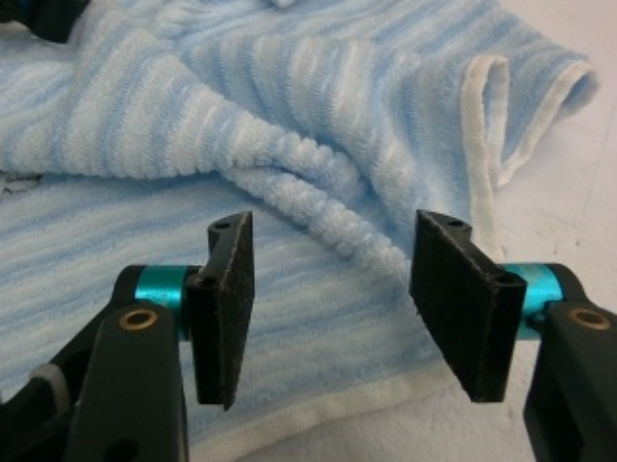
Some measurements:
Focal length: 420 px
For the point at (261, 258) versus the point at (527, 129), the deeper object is the point at (527, 129).
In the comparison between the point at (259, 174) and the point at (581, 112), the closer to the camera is the point at (259, 174).
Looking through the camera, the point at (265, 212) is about 15 cm away.
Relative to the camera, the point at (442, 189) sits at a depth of 14 cm.
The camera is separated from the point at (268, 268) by 13 cm.
